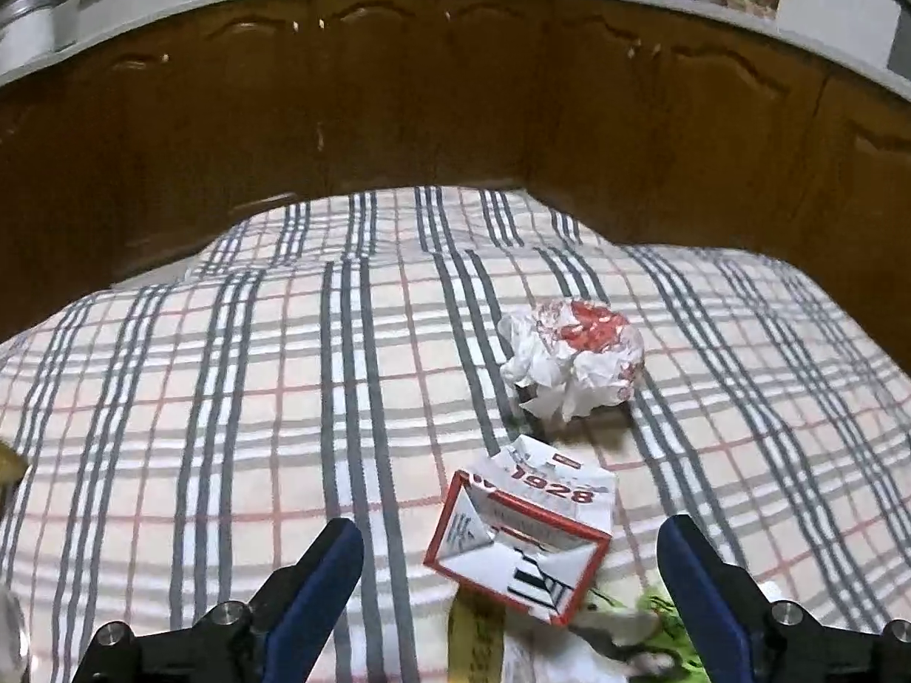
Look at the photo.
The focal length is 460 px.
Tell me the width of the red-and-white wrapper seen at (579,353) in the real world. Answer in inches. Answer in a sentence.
The breadth of the red-and-white wrapper seen at (579,353) is about 2.6 inches.
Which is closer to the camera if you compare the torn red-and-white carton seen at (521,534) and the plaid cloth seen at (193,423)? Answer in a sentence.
From the camera's viewpoint, the closer of the torn red-and-white carton seen at (521,534) and the plaid cloth seen at (193,423) is the torn red-and-white carton.
